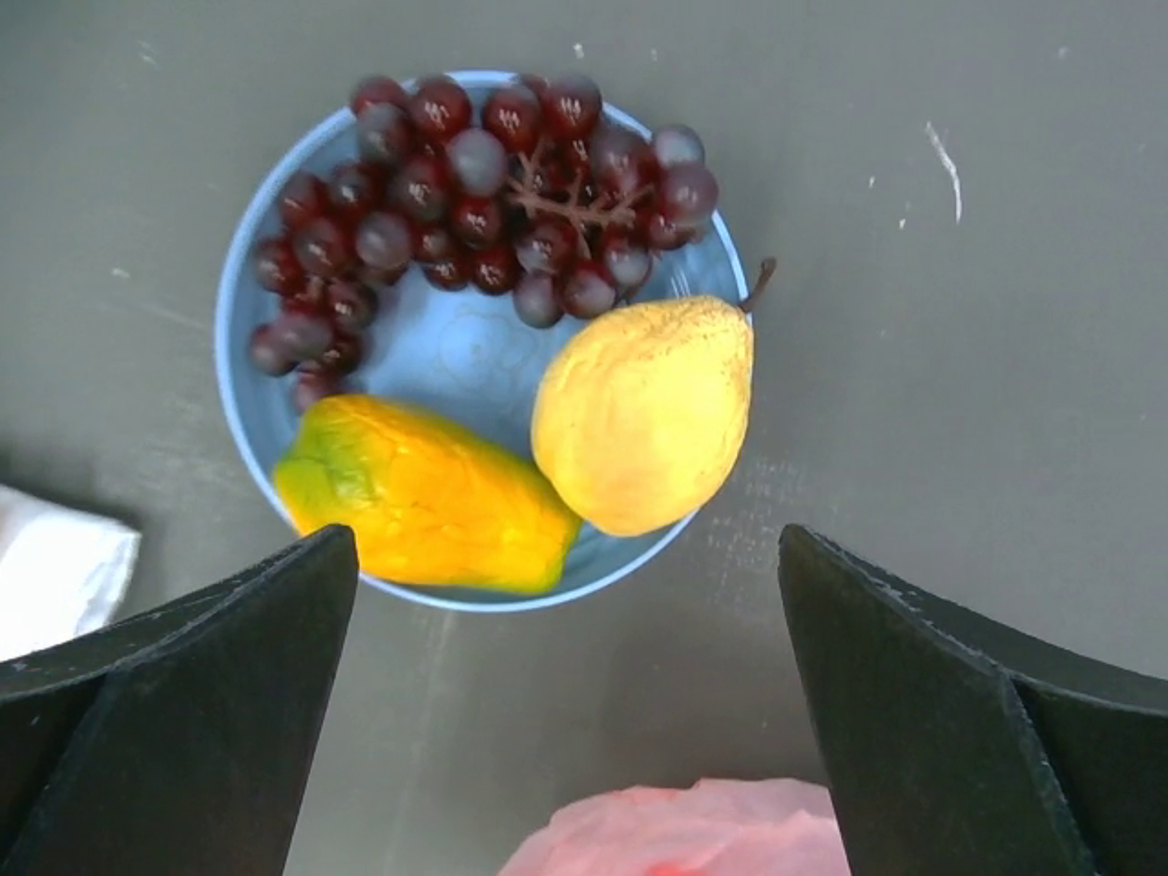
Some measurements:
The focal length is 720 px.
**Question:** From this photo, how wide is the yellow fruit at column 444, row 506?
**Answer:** That'd be about 5.8 cm.

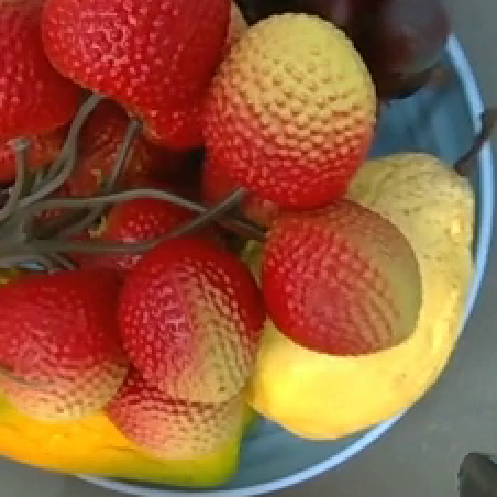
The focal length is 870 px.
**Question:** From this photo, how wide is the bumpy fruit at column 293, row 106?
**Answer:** That'd be about 3.5 cm.

